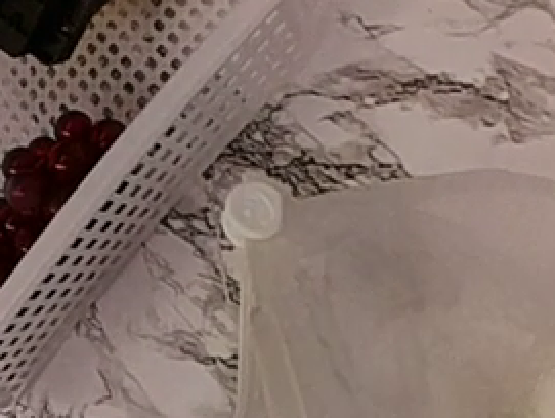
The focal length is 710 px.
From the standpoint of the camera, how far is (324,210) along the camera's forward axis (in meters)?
0.338

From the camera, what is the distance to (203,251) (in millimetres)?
361

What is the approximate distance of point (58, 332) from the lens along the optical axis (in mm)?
364

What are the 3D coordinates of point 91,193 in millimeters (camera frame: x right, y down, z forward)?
(-73, -7, 272)

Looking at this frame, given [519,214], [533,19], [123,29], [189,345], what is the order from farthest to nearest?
[123,29] > [189,345] > [533,19] > [519,214]

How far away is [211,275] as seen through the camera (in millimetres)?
355

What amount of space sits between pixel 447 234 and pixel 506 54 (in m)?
0.094

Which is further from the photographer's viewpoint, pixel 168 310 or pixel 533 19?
pixel 168 310

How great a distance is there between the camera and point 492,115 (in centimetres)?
31.9

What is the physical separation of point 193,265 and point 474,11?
192 mm

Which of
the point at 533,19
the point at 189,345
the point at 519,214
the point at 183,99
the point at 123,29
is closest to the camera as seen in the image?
the point at 183,99

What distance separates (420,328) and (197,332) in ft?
0.368

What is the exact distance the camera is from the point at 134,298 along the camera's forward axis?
371mm

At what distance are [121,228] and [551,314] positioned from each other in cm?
20.1

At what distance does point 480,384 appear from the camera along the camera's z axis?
0.292 meters

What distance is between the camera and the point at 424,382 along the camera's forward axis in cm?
30.3

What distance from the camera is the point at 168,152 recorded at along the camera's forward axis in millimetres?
311

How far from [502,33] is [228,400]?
223 mm

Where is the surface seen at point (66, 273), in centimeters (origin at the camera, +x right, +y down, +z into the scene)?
(-9.7, 2.8, 31.6)

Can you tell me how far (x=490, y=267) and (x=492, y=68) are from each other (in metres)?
0.097

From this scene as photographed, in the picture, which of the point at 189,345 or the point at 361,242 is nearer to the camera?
the point at 361,242

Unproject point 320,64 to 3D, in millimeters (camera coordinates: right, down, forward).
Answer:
(21, -75, 363)

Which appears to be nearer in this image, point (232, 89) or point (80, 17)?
point (232, 89)
